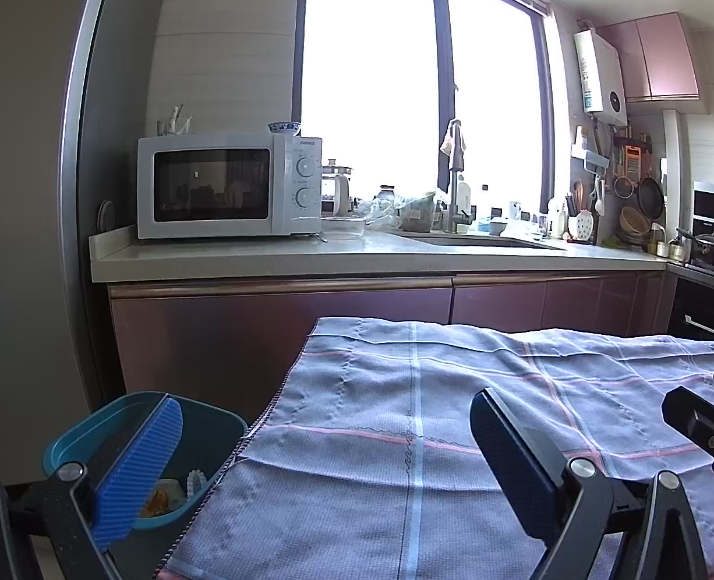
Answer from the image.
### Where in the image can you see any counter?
(322, 261)

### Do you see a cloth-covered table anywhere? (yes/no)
Yes

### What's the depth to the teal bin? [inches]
Approx. 15.1 inches

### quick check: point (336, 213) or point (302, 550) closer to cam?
Point (302, 550)

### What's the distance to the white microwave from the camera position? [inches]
Approx. 30.6 inches

